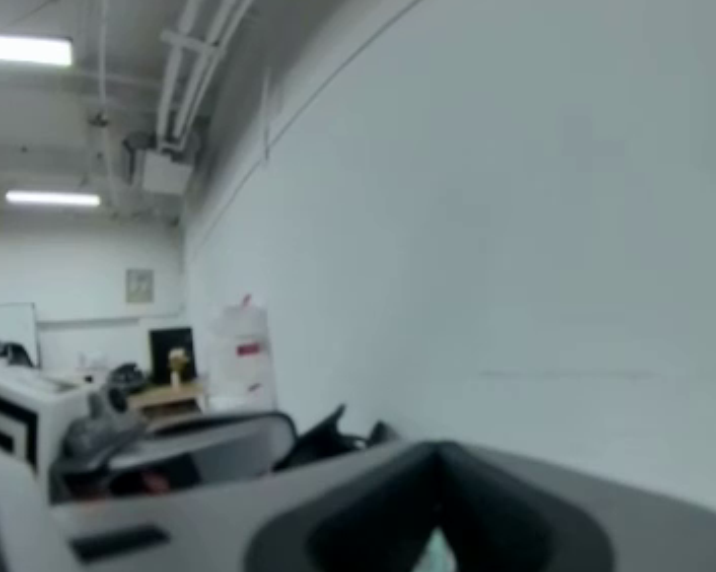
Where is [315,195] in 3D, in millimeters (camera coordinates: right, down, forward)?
(-172, -348, 1186)

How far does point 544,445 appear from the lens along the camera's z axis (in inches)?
18.35

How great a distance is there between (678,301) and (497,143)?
17.90 inches

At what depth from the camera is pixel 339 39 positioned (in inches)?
45.03

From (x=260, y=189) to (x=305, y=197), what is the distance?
0.607m

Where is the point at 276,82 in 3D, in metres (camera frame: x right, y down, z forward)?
(-0.548, -1.228, 1.707)

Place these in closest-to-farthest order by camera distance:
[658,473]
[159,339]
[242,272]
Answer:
[658,473] → [242,272] → [159,339]

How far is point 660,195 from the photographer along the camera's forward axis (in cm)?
30.8

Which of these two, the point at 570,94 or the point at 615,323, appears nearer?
the point at 615,323

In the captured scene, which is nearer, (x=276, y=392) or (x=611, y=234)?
(x=611, y=234)

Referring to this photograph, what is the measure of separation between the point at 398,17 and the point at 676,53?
840mm

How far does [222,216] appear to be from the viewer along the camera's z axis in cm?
254.4

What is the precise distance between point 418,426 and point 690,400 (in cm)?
62.0

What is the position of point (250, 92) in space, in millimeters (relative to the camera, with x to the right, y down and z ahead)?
(-878, -1449, 2139)

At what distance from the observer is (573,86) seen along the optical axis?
410 mm

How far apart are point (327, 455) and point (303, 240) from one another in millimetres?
854

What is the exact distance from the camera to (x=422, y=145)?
723 millimetres

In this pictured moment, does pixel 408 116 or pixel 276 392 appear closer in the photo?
pixel 408 116

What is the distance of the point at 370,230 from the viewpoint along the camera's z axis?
90.3 cm

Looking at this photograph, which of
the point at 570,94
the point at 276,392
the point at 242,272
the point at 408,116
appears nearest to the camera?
the point at 570,94

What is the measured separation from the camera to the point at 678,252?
290mm

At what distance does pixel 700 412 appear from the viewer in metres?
0.248

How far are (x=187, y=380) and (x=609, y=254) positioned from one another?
10.170ft
